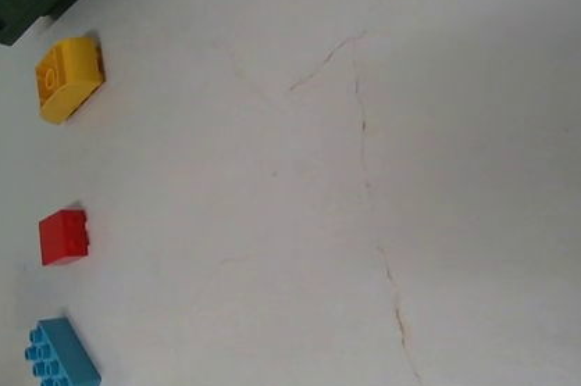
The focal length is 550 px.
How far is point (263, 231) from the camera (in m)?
0.246
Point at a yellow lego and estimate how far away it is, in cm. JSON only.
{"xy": [68, 71], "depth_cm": 33.5}
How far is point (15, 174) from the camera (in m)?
0.447
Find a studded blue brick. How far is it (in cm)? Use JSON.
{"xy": [68, 376], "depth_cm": 34.2}
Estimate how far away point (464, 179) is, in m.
0.180
